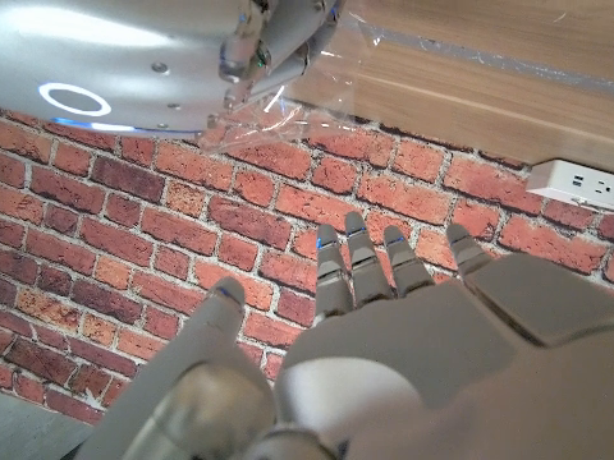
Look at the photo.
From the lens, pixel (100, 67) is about 0.111 meters away.
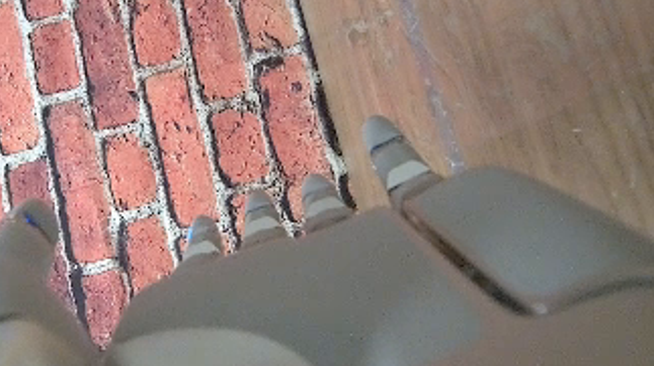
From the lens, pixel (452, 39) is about 0.242 meters away.
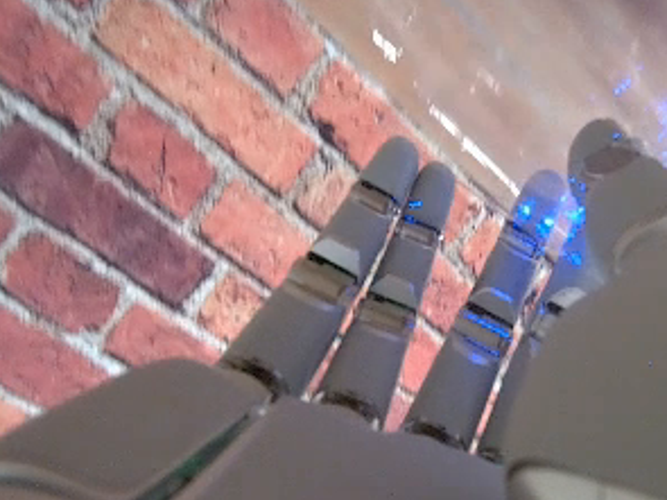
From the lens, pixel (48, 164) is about 0.497 meters away.
